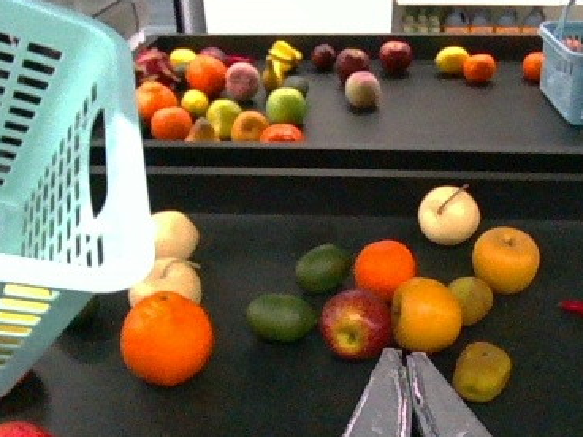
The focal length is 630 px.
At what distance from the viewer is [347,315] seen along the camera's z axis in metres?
0.680

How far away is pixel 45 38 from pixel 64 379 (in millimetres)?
377

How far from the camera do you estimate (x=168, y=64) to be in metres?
1.474

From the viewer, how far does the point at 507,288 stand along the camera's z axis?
0.783m

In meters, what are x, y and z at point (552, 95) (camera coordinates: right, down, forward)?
(0.593, -0.280, 1.395)

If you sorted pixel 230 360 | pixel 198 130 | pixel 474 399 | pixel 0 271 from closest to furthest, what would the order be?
pixel 0 271 → pixel 474 399 → pixel 230 360 → pixel 198 130

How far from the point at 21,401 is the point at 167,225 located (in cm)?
27.5

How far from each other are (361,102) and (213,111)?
33.9cm

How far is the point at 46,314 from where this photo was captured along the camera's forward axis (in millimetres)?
370

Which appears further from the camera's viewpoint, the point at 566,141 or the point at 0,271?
the point at 566,141

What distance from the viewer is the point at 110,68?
1.625 feet

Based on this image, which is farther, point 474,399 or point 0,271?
point 474,399

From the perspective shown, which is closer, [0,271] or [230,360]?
[0,271]

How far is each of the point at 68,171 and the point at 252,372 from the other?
315 millimetres

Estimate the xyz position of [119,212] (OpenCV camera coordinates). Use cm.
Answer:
(-10.0, -0.3, 37.9)

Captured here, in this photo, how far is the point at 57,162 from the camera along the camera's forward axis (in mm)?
529

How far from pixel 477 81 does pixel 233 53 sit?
2.128 ft

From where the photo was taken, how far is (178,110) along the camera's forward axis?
123.3 cm

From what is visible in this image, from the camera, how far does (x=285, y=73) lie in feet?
5.381

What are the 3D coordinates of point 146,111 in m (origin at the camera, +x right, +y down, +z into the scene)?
(-0.284, -0.211, 1.281)

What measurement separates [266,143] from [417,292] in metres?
0.473

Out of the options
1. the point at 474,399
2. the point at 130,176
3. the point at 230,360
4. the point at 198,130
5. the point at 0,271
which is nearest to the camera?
the point at 0,271

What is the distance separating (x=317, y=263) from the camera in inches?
31.76
